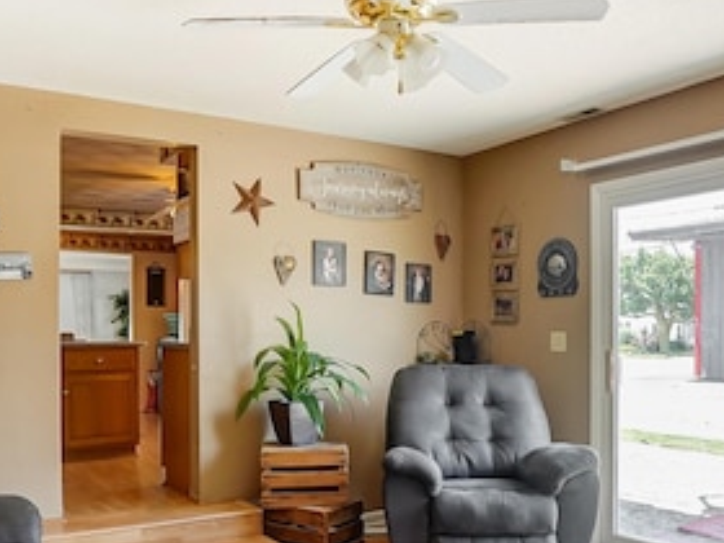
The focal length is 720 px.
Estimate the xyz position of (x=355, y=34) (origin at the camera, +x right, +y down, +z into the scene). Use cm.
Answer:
(-3, -95, 302)

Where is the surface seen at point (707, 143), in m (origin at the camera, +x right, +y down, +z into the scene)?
(1.68, -0.61, 3.57)

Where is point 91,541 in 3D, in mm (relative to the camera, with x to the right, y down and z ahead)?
(-1323, 1328, 3411)

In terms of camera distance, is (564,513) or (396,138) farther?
(396,138)

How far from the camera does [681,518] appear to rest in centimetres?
371

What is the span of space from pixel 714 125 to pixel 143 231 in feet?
20.2

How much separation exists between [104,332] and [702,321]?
7.10 metres

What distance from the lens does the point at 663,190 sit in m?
3.80

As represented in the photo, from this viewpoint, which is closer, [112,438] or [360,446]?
[360,446]

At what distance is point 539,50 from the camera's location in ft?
10.5

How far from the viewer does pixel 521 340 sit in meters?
4.54

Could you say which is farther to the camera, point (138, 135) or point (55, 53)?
point (138, 135)

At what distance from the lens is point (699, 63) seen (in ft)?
11.0

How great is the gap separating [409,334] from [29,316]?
7.65 ft

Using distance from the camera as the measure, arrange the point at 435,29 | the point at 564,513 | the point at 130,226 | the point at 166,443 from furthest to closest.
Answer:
the point at 130,226, the point at 166,443, the point at 564,513, the point at 435,29

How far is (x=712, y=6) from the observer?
2.75 metres

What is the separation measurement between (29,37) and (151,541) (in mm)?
2419

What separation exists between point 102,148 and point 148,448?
9.17 ft

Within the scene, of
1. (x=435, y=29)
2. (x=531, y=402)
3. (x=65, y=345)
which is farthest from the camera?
(x=65, y=345)

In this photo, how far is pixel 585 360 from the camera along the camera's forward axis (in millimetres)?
4078

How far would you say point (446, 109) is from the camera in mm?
4030

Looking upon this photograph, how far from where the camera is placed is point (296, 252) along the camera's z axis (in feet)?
14.5

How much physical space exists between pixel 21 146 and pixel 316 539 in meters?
2.50
